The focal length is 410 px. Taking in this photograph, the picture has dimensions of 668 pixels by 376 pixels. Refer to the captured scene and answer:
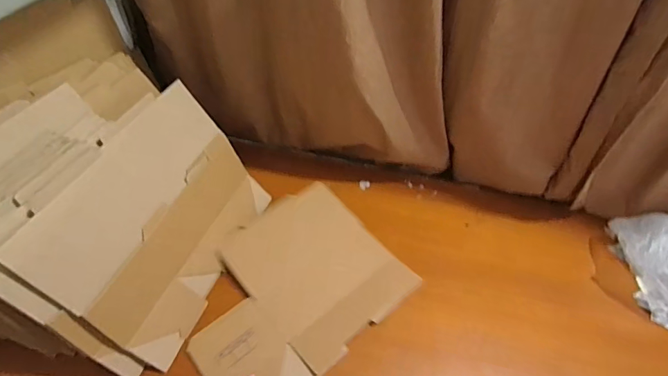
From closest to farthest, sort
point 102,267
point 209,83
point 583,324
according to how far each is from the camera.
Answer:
point 102,267
point 583,324
point 209,83

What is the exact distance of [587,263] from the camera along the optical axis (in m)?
0.83

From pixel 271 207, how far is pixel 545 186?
23.28 inches

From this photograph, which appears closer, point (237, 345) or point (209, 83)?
point (237, 345)

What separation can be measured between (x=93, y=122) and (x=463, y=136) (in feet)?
2.23

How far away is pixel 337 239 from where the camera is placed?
2.762ft

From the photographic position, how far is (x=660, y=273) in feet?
2.34

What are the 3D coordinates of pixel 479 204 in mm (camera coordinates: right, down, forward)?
(332, 38, 933)

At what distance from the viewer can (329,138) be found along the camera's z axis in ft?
2.94

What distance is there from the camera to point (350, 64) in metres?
0.70

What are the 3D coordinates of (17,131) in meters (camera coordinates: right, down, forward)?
(-0.452, -0.081, 0.585)

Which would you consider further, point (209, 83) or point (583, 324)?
point (209, 83)

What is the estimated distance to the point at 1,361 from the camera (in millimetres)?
644

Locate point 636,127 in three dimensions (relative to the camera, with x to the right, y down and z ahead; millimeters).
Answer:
(519, -104, 700)

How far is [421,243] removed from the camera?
0.88 m

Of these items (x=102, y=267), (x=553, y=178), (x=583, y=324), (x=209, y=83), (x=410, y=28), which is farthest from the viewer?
(x=209, y=83)

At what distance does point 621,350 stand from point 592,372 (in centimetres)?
7.5

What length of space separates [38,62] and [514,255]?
941mm

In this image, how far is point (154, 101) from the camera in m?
0.71

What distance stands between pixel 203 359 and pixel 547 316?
2.022 ft

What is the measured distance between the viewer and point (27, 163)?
1.884 feet

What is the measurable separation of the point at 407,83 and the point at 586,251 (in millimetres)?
510

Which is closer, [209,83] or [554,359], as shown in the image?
[554,359]
